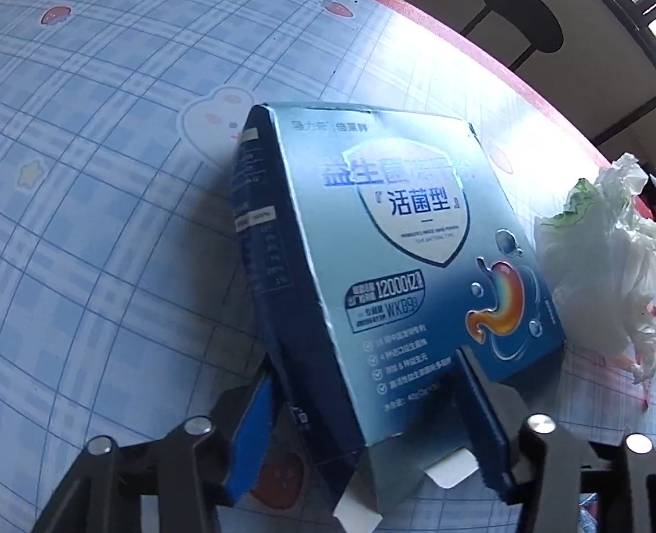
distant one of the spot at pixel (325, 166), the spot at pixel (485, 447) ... The spot at pixel (325, 166).
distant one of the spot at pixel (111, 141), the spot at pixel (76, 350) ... The spot at pixel (111, 141).
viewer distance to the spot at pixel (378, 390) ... 9.4 cm.
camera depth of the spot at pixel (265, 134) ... 11.0 cm.
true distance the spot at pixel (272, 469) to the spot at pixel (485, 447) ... 7.7 cm.
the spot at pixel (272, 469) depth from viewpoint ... 11.3 cm.
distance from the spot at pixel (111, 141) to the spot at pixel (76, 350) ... 9.1 cm.
